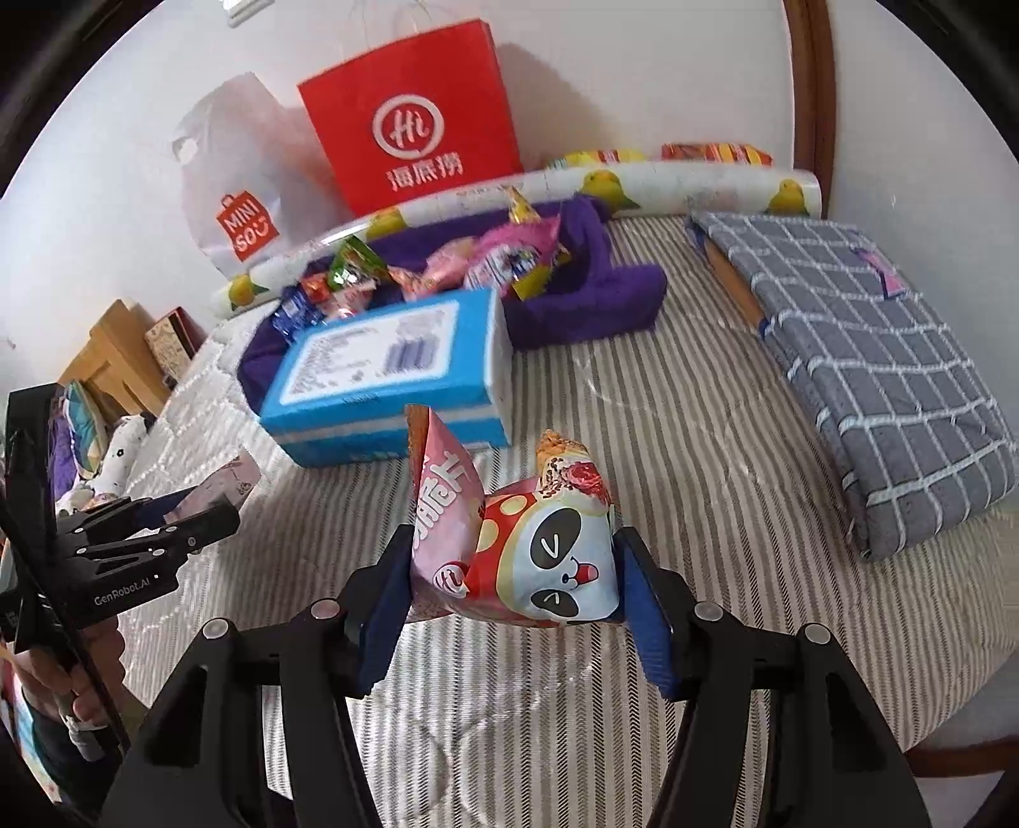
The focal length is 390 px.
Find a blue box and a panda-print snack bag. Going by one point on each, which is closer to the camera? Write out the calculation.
Blue box: pixel (344, 383), depth ~ 20.6 cm
Panda-print snack bag: pixel (525, 553), depth ~ 9.4 cm
Depths: 9.4 < 20.6
Closer to the camera: panda-print snack bag
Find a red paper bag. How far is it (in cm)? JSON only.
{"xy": [412, 119], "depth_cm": 33.1}
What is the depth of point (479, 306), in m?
0.222
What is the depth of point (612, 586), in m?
0.096
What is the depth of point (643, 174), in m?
0.349
